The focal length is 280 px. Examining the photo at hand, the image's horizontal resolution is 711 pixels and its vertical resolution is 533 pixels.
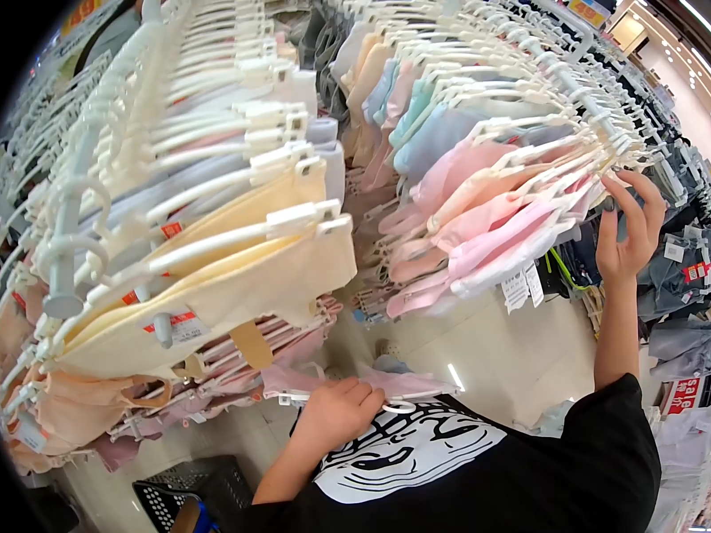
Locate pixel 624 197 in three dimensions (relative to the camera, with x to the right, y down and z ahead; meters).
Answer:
(0.208, -0.062, 0.132)

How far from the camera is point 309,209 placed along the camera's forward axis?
0.14 meters

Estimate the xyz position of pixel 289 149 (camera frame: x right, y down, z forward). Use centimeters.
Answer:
(-4.0, -6.8, 14.8)

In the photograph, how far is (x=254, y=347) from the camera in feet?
0.84

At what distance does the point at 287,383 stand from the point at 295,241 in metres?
0.25

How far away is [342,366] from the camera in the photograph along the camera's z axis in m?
1.21

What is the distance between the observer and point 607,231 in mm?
162

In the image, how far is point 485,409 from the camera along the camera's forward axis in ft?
4.62

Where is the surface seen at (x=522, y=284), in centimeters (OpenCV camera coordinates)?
(21.3, 2.1, 30.7)

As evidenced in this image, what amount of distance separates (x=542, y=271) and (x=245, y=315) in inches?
55.68

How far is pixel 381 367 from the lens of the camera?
0.82 meters

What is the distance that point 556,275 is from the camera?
43.57 inches

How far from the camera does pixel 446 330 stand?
1387mm

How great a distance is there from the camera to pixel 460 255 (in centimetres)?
19.6
